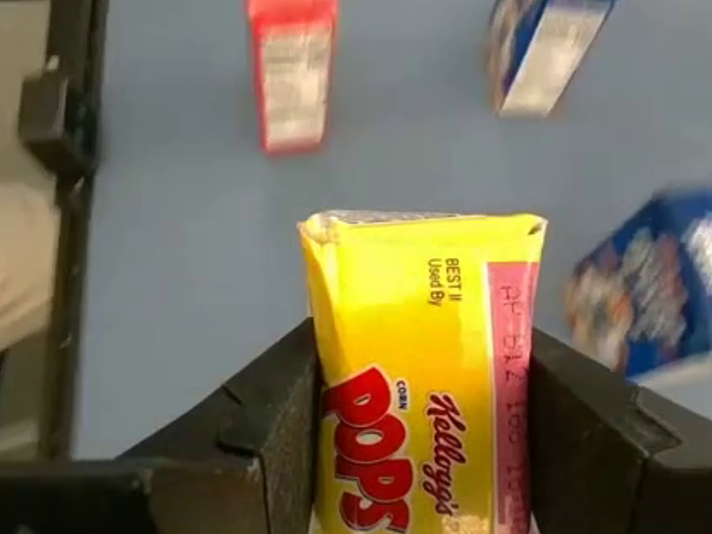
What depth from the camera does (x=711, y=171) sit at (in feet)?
1.256

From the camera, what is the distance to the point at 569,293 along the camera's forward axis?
0.341m

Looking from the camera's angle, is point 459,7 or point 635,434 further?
point 459,7

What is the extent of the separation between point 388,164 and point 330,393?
297 millimetres

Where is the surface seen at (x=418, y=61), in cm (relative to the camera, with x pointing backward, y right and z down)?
(-40.0, 4.5, -14.8)

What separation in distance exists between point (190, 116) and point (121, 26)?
0.091 metres

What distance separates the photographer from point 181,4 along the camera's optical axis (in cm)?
40.5

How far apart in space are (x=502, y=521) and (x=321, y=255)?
0.162 feet

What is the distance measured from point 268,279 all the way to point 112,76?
18.2 centimetres

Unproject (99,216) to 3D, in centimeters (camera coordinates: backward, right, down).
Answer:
(-35.0, -15.9, -3.2)

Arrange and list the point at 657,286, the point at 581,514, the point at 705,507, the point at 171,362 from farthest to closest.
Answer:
1. the point at 171,362
2. the point at 657,286
3. the point at 581,514
4. the point at 705,507

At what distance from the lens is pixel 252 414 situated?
6.8cm

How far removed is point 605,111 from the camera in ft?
1.296

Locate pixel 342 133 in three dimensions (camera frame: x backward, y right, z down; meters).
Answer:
(-0.377, -0.009, -0.090)

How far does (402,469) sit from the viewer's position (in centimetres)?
8.6

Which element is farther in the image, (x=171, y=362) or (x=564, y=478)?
(x=171, y=362)

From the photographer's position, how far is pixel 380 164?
37.1 centimetres

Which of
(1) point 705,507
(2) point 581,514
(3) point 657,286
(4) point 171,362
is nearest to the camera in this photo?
(1) point 705,507

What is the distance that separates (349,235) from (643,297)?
21.9 cm

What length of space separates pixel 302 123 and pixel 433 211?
0.329 feet

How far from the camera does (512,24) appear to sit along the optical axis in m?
0.349

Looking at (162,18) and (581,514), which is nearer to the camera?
(581,514)

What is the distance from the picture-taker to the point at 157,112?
14.79 inches
